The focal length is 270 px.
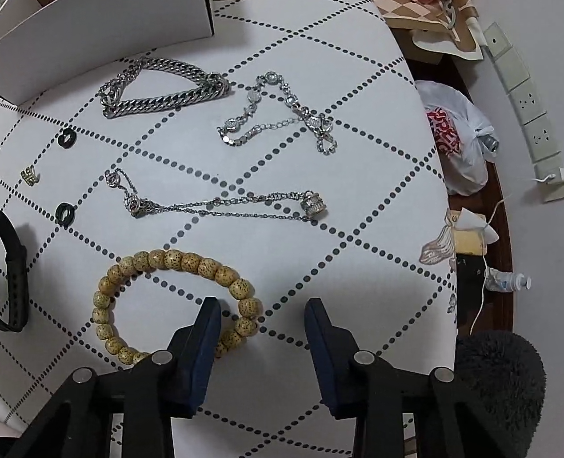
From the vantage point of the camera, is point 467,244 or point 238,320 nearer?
point 238,320

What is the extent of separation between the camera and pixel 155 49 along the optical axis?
0.466 ft

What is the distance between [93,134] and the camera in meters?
0.13

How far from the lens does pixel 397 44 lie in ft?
0.51

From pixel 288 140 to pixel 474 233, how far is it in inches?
22.57

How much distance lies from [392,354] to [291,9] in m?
0.23

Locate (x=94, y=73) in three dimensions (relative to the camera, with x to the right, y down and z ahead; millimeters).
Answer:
(-130, -112, 137)

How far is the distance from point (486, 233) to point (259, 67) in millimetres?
601

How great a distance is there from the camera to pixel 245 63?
0.469ft

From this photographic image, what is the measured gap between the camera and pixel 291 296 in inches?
5.09

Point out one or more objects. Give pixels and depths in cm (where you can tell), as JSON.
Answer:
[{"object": "thin pendant chain", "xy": [220, 203]}, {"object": "heavy curb-link chain", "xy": [162, 89]}, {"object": "wooden bead bracelet", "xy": [175, 294]}, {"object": "open white cardboard box", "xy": [95, 23]}, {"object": "crystal bracelet", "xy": [278, 116]}, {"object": "table", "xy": [375, 183], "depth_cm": 13.9}]

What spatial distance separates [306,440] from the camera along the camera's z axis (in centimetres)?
12.0

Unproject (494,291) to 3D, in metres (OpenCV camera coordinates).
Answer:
(0.595, 0.166, 0.576)

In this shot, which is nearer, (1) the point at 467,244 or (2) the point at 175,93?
(2) the point at 175,93

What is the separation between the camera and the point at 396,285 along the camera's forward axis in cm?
13.3

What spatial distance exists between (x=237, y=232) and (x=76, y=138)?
4.83 inches

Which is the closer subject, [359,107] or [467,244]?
[359,107]

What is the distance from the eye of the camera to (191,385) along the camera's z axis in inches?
2.62
